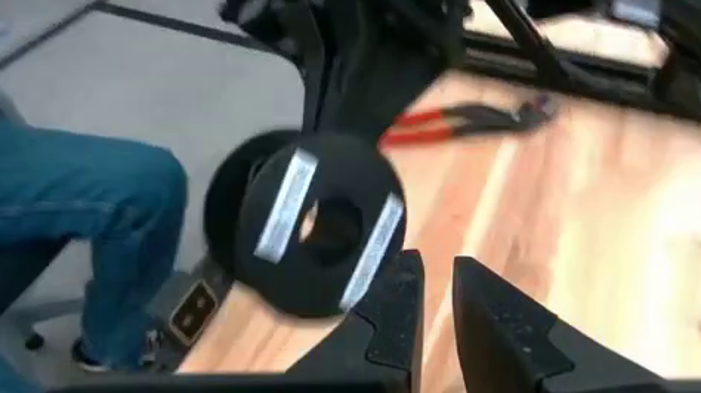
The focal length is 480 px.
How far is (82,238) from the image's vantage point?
0.80m

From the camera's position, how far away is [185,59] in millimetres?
2018

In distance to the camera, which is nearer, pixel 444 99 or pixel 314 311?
pixel 314 311

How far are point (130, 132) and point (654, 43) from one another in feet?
5.44

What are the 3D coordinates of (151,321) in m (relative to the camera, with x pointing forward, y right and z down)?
(0.389, -0.154, 0.098)

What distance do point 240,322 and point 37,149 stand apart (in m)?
0.55

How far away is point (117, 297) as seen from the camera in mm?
897

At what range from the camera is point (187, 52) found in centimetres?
205.6

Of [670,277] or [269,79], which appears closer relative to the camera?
[670,277]

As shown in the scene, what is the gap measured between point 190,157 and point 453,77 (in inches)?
48.88

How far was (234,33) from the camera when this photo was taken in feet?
6.93

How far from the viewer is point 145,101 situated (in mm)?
1873

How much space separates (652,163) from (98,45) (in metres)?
2.26

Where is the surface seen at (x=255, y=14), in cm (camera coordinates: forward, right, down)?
(24.2, -4.7, -9.1)

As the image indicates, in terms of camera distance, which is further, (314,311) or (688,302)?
(688,302)

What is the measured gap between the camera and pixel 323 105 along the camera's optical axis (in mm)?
197

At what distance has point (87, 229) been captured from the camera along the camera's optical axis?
2.527 ft
